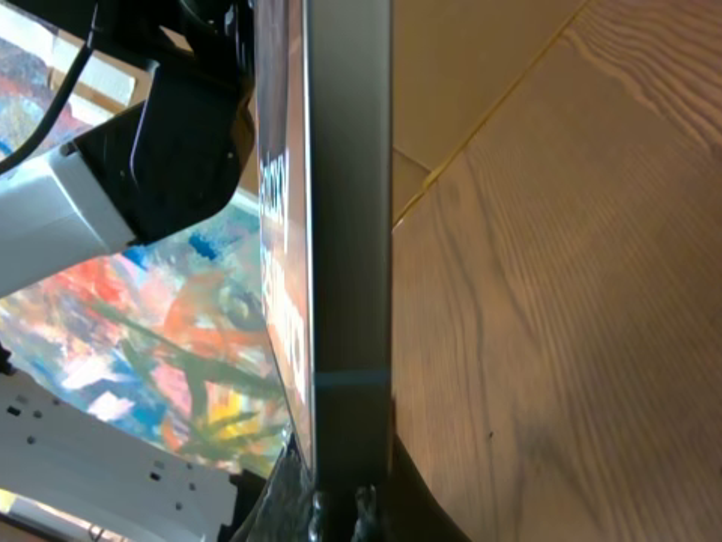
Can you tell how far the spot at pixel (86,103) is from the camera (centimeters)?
72.9 centimeters
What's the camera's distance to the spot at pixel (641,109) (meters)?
0.452 meters
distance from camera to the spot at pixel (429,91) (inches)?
28.7 inches
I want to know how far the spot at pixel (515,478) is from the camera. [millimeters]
372 millimeters
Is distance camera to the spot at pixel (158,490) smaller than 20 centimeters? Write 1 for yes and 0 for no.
0
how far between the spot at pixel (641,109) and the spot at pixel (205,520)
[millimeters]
500 millimeters
